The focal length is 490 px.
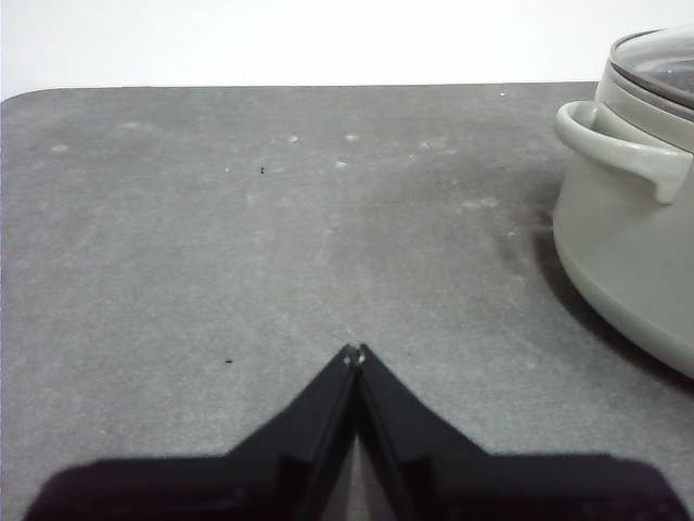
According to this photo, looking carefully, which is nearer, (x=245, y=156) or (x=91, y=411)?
(x=91, y=411)

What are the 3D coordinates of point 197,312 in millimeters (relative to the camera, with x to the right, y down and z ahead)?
(-97, 31, 303)

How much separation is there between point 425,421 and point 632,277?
208mm

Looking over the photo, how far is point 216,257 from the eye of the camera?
0.351 metres

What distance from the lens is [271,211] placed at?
407 mm

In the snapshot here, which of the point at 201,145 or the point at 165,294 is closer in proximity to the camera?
the point at 165,294

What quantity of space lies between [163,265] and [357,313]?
0.467 ft

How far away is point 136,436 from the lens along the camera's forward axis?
232 mm

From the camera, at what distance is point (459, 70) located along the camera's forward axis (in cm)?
71.1

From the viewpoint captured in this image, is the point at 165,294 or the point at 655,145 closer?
the point at 655,145

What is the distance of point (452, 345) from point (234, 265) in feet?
0.523

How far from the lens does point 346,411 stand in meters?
0.108

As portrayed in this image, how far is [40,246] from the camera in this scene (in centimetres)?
35.9

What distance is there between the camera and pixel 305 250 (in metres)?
0.361

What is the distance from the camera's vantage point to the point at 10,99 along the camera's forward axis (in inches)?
25.27

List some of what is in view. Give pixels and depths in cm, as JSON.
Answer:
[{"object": "pot", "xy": [634, 206], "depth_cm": 24.0}]

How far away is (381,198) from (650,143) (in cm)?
23.2

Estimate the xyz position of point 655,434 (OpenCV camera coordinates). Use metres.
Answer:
(0.145, 0.084, 0.238)
